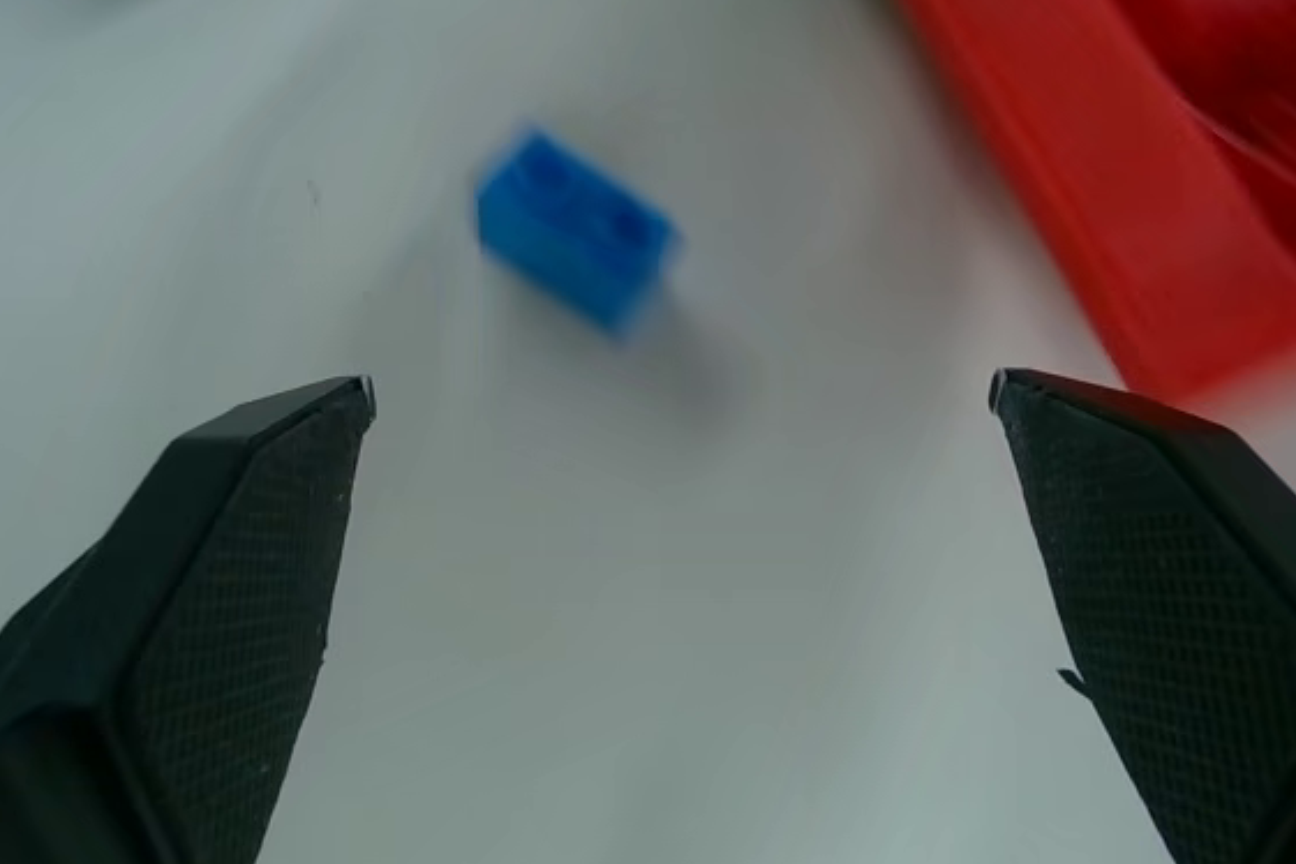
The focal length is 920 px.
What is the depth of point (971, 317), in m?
0.174
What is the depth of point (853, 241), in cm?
18.0
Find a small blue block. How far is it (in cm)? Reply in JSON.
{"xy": [557, 218], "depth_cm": 15.5}
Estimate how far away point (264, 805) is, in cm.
7.2
